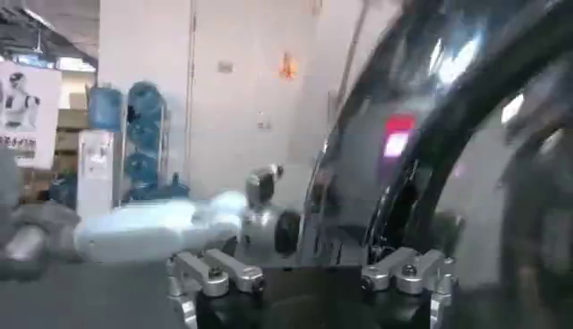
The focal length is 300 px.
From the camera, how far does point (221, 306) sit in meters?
0.12

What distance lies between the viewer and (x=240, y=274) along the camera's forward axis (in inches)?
5.09

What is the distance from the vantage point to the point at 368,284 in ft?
0.43

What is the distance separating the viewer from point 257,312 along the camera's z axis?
119mm
